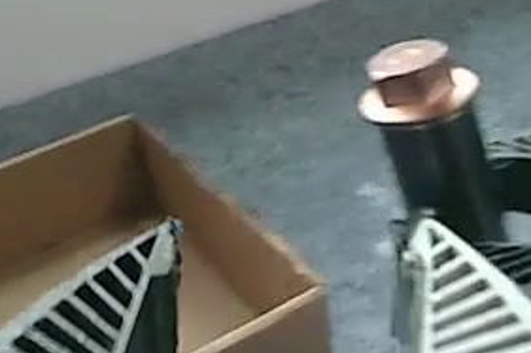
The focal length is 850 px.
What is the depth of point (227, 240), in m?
0.35
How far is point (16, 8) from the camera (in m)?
0.51
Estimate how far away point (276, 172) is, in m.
0.44
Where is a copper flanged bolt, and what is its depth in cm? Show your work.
Location: (420, 85)
Edges: (371, 82), (477, 82)
Apparent size = 477 - 371 = 106 px
True size ≈ 2.0 cm
Distance = focal length · true size / apparent size = 850 · 2.0 / 106 = 16.0 cm
